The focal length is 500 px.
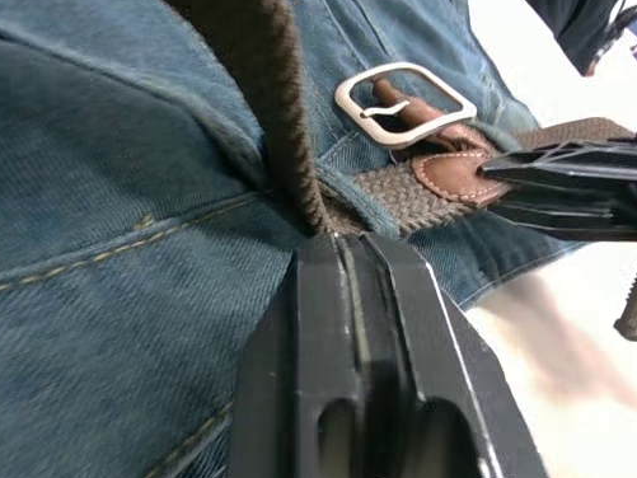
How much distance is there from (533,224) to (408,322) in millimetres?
155

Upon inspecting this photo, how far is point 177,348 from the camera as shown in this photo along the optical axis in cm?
9.7

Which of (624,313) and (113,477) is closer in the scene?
(113,477)

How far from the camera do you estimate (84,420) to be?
8.4 centimetres

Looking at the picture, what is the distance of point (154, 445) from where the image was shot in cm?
8.9

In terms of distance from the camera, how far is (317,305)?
67 mm

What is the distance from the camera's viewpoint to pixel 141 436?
8.9 cm

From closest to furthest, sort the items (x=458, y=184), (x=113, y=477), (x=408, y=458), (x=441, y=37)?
(x=408, y=458)
(x=113, y=477)
(x=458, y=184)
(x=441, y=37)

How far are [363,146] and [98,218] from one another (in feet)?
0.366

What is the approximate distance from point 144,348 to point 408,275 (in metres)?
0.053

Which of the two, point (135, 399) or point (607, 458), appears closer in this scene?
point (135, 399)

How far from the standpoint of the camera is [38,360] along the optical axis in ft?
0.273

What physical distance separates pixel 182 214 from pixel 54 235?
27mm

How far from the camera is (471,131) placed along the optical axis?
0.209m

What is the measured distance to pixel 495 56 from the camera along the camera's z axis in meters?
0.452

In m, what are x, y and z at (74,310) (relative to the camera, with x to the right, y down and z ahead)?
(-0.045, 0.013, 0.089)

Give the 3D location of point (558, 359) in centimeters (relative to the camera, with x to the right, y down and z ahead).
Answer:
(10.9, 5.4, 22.4)

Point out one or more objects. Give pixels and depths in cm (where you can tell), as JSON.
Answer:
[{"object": "braided belt", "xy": [248, 33]}, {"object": "buckle", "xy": [404, 103], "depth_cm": 19.7}]
